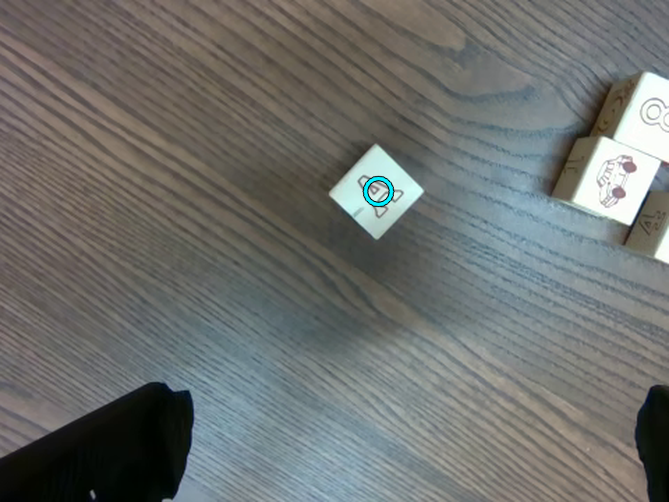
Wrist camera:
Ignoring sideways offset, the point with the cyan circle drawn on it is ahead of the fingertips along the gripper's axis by 11.4 centimetres.
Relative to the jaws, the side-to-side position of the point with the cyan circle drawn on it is 0.8 centimetres left.
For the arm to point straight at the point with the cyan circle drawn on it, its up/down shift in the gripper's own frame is 1.1 centimetres up.
